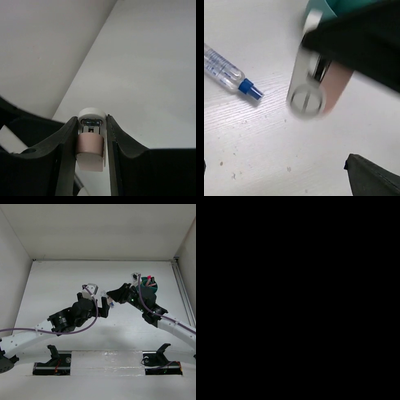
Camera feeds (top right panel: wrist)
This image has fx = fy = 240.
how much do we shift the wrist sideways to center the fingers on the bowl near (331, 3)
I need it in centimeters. 8.9 cm right
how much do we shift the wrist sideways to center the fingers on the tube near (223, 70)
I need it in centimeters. 9.0 cm left
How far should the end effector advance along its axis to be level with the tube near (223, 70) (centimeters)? 23.7 cm
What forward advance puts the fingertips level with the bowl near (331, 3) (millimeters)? 357 mm
